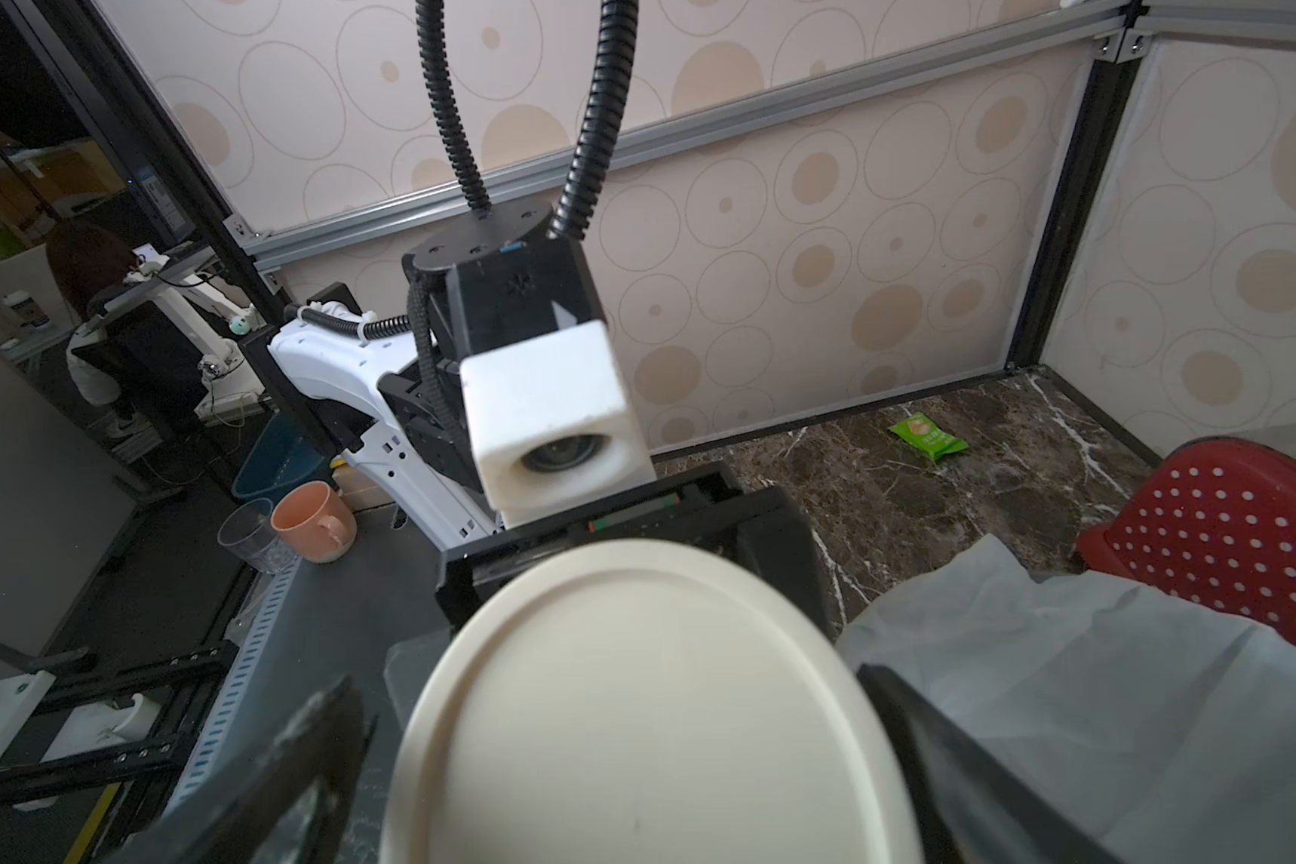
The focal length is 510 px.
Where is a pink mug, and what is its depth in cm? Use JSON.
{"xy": [315, 522], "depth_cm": 73.8}
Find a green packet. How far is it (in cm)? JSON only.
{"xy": [919, 432], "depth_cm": 70.3}
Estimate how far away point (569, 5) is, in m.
0.506
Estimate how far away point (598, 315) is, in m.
0.104
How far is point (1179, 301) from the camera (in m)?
0.574
